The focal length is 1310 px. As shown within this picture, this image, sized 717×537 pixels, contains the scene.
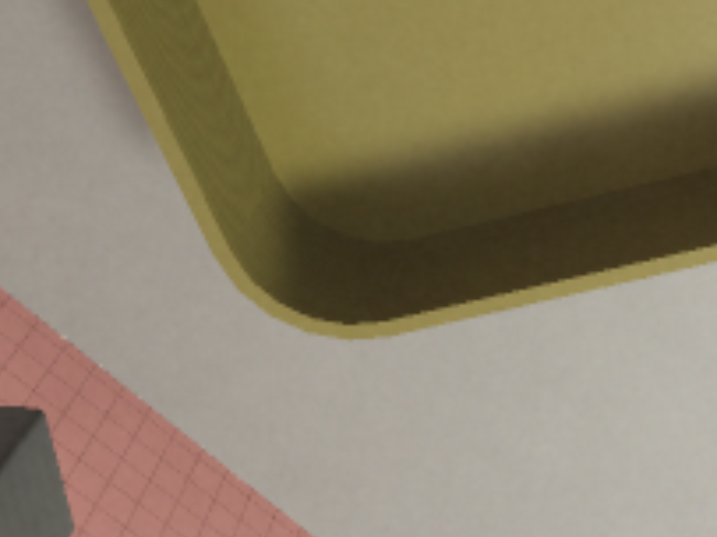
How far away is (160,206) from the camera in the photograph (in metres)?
0.531

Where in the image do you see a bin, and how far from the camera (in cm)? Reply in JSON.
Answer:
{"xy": [531, 5], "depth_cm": 45.5}

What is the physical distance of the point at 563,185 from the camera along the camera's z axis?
487mm

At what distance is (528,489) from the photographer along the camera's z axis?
1.865 feet

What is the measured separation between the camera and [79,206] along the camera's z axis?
538mm

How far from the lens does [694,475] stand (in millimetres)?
549

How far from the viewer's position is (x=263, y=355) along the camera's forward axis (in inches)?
21.96
